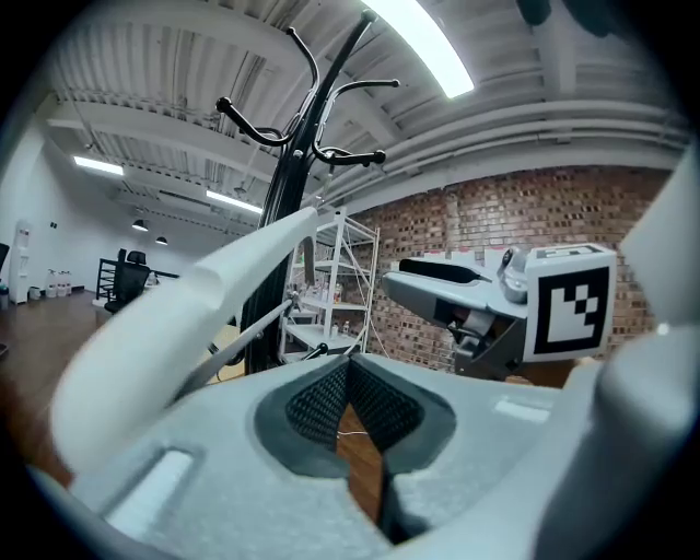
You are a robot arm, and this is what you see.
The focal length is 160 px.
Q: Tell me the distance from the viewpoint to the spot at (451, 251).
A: About 133 centimeters
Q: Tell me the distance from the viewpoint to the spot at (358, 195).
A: About 242 centimeters
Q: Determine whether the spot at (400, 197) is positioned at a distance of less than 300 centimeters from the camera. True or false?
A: True
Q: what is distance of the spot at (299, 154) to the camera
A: About 19 centimeters
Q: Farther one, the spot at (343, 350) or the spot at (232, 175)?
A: The spot at (232, 175)
